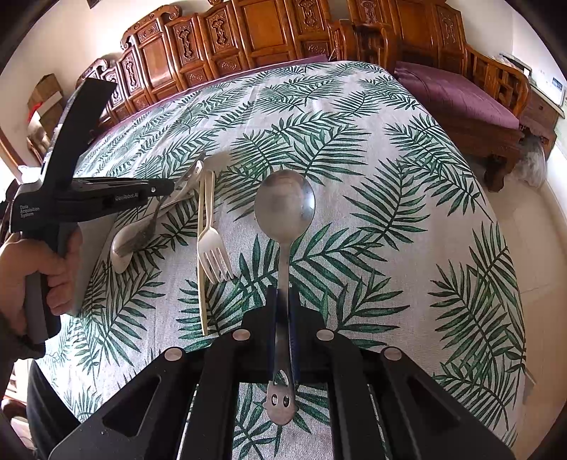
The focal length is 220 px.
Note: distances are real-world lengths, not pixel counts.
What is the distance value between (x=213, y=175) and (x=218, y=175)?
1.1cm

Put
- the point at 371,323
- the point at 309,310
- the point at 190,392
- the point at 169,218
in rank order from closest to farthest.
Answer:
1. the point at 190,392
2. the point at 309,310
3. the point at 371,323
4. the point at 169,218

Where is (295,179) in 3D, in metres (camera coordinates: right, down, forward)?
(0.008, -0.039, 0.139)

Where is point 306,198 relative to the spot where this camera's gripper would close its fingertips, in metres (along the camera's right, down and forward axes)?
(0.014, -0.062, 0.007)

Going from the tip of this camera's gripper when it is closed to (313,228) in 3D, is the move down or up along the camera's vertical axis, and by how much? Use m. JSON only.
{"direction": "up", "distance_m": 0.045}

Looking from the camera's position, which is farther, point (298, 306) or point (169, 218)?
point (169, 218)

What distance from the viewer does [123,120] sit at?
45.49 inches

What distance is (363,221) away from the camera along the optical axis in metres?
0.177

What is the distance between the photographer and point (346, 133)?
0.245 metres

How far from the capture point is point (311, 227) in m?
0.186

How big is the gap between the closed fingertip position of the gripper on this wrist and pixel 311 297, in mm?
33

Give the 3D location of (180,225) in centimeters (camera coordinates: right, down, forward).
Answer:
(-11.2, -1.5, 22.1)

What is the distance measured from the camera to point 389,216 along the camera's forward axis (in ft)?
0.573

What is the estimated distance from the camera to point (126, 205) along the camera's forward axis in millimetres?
124

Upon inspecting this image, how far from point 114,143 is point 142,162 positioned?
1.103ft

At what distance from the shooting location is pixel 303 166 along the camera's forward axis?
0.228 m

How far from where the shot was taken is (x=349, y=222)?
0.180 meters

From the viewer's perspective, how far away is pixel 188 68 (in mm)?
912

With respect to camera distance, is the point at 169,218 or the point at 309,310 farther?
the point at 169,218

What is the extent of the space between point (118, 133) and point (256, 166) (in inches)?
27.49

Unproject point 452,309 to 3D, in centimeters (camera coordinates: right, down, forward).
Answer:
(12.9, 5.4, 12.2)

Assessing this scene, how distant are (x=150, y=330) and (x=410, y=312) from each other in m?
0.218

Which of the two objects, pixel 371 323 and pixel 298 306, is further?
pixel 371 323

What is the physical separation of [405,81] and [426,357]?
0.780 metres

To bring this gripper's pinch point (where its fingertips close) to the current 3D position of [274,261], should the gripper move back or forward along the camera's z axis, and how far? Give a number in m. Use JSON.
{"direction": "forward", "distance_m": 0.047}

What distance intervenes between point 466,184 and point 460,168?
0.026 m

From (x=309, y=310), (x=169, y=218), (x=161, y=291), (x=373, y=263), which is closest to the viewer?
(x=309, y=310)
